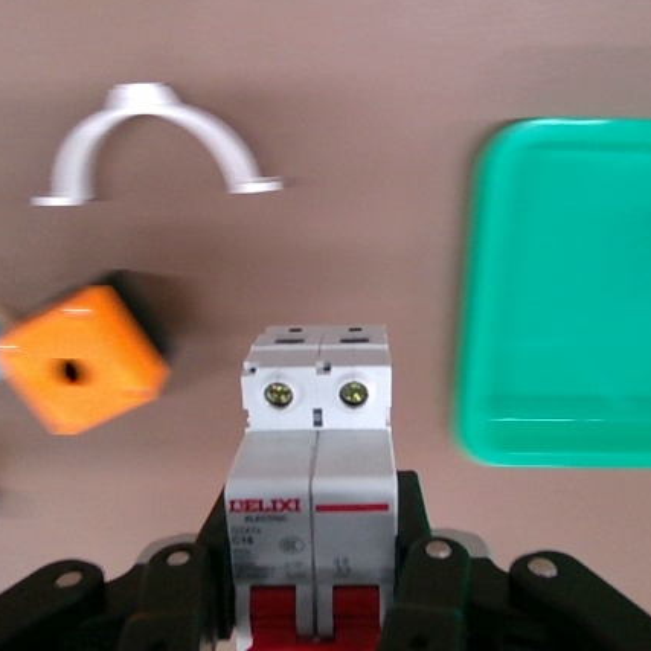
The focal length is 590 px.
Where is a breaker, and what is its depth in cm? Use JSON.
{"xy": [311, 490], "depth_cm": 12.4}
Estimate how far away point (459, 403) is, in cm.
46.2
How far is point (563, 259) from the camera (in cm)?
42.1
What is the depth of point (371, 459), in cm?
13.2
